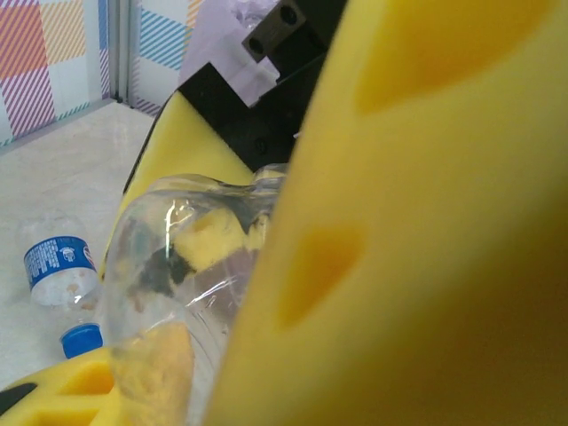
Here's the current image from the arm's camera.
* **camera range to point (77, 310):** 35.1 cm.
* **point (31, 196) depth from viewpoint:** 44.2 cm.
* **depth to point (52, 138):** 53.9 cm.
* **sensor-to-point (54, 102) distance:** 58.4 cm.
